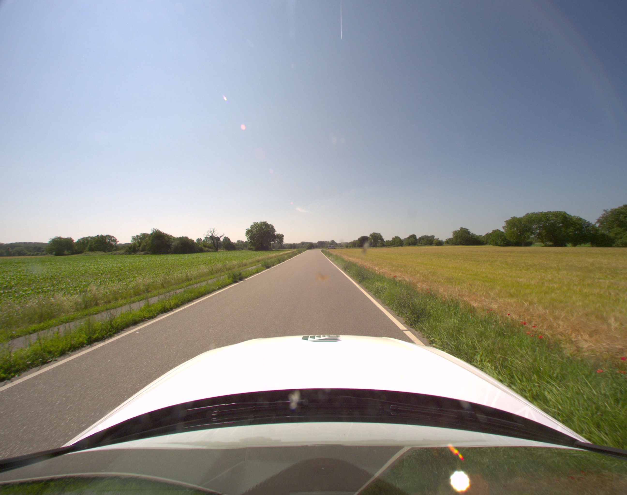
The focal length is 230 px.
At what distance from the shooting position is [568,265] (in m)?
16.0

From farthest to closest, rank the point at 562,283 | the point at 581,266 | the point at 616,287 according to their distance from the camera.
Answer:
the point at 581,266
the point at 562,283
the point at 616,287

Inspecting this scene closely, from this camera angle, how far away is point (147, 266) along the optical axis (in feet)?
104

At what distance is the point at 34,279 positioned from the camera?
66.6 ft

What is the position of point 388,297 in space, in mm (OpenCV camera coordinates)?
(1902, 1371, 6299)

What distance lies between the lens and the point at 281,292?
812cm

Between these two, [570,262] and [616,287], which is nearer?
[616,287]

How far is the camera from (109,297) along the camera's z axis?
998cm

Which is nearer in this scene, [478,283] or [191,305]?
[191,305]

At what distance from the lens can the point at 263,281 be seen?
1114 cm

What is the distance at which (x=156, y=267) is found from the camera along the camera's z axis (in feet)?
102

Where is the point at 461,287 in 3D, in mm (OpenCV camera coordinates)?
(5436, 1545, 8860)

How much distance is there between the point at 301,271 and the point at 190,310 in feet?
31.2

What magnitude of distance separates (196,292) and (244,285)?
2353mm

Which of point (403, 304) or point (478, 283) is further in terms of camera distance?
point (478, 283)

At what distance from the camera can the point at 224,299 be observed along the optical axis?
7.46 m

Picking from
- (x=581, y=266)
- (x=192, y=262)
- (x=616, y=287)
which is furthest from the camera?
(x=192, y=262)

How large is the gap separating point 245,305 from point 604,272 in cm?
1858

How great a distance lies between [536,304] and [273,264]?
18.4 metres

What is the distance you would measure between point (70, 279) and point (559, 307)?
31.2 m

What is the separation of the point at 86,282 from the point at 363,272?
2223 cm

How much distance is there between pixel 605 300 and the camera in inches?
281

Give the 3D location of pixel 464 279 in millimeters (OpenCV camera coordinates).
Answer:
(7189, 1608, 11473)
